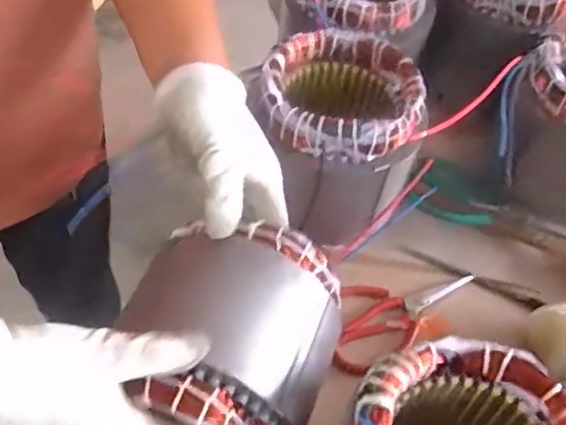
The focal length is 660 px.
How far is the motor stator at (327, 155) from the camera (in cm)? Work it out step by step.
Endpoints: (336, 29), (336, 256)
Real size ≈ 21.2 cm
Size in pixels = 256 - 29 = 227 px
Distance from the camera = focal length · real size / size in pixels = 660 · 21.2 / 227 = 61.6 cm
